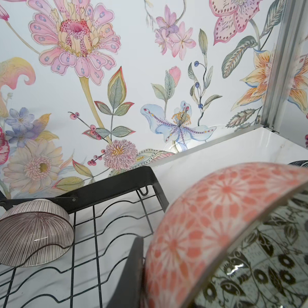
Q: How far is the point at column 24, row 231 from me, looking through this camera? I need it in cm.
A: around 28.8 cm
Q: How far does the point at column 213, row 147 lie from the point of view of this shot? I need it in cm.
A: around 47.0 cm
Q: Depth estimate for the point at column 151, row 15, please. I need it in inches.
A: around 13.1 in
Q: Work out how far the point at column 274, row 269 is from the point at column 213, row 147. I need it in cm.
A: around 37.5 cm
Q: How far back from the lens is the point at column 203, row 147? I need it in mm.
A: around 505 mm
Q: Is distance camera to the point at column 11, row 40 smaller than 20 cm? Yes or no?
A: no
